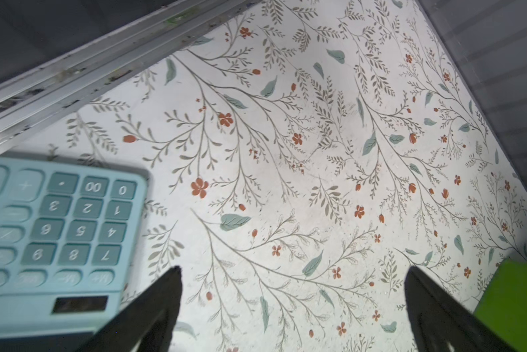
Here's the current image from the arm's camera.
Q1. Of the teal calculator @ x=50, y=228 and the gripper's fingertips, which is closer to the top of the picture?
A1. the teal calculator @ x=50, y=228

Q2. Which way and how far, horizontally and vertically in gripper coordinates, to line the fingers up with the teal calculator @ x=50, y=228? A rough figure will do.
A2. 19 cm to the left, 4 cm down

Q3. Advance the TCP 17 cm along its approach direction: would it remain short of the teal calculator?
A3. nope

